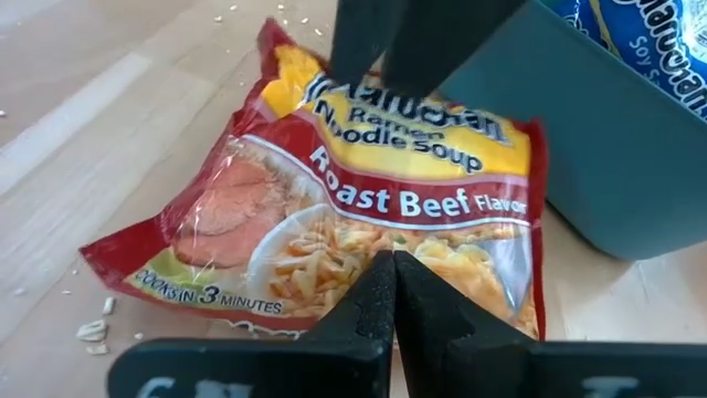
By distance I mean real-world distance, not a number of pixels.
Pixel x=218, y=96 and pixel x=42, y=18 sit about 3.1 inches from each other.
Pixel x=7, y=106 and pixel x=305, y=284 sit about 4.9 inches from each other.
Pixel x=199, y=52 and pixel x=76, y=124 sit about 2.5 inches from each other.
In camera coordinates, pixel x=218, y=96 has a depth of 6.2 inches.
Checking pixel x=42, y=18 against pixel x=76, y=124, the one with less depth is pixel x=76, y=124.
